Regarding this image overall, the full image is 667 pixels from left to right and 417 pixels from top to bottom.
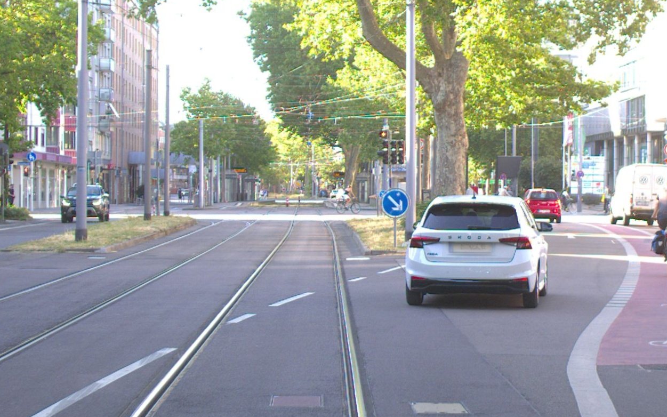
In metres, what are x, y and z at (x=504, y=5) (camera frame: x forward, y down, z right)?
(44.91, -4.98, 4.22)

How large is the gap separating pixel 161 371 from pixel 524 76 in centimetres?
4585

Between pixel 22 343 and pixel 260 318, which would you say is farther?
pixel 260 318

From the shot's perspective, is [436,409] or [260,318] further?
[260,318]

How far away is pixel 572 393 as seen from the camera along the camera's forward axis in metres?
13.8

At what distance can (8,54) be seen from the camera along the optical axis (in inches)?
2981

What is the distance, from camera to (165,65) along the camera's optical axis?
67.8m

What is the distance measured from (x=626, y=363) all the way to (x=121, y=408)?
558cm

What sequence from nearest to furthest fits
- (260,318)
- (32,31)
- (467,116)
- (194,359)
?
(194,359) < (260,318) < (467,116) < (32,31)

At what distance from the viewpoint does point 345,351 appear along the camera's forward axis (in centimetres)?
1712

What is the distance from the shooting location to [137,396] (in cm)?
1332

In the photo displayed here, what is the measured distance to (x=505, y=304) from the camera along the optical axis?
23977mm

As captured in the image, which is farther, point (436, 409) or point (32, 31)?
point (32, 31)

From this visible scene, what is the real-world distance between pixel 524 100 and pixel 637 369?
1830 inches

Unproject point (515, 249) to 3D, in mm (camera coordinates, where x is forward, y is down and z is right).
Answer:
(22616, 501, 2261)

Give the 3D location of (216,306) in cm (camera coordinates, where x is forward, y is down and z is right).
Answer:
(2332, 124, -149)

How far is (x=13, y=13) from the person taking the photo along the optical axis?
254ft

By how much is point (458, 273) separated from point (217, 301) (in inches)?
141

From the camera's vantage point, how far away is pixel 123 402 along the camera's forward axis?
12897 mm

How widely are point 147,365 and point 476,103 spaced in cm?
3921

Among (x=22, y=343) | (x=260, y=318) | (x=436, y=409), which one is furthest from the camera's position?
(x=260, y=318)

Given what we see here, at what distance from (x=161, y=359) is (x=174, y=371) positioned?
812 millimetres

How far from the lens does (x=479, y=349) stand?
57.6 feet
